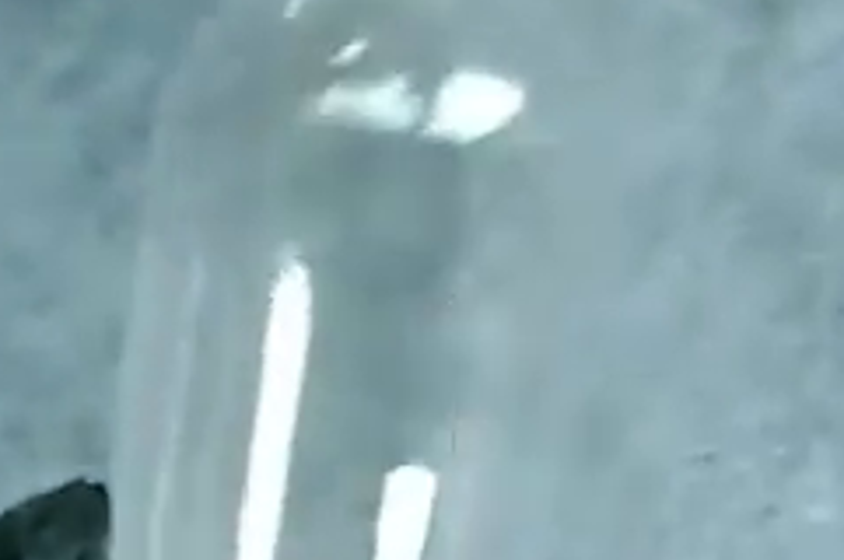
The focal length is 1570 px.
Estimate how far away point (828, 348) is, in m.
0.17
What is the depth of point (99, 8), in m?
0.15
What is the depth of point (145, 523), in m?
0.17
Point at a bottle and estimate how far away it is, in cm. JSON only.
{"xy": [334, 460], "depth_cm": 16.8}
